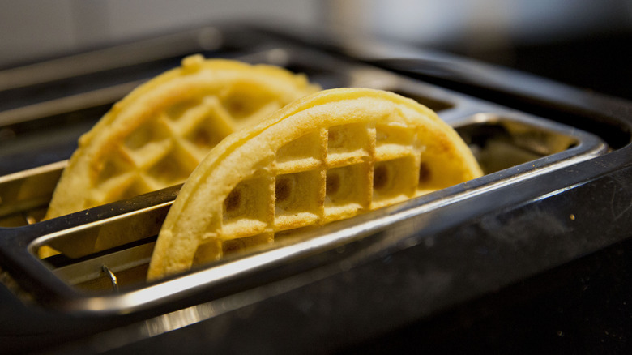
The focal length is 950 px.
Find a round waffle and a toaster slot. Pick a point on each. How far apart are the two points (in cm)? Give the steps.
Round waffle: pixel (308, 173), depth ≈ 25.4 cm
Toaster slot: pixel (136, 231), depth ≈ 25.0 cm
Difference across the image ≈ 4.7 cm
Depth difference = 25.4 − 25.0 = 0.4 cm
Total distance = √(difference across the image² + depth difference²) = √(4.7² + 0.4²) = 4.7 cm
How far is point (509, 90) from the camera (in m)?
0.338
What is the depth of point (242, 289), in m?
0.209
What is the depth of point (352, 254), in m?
0.217
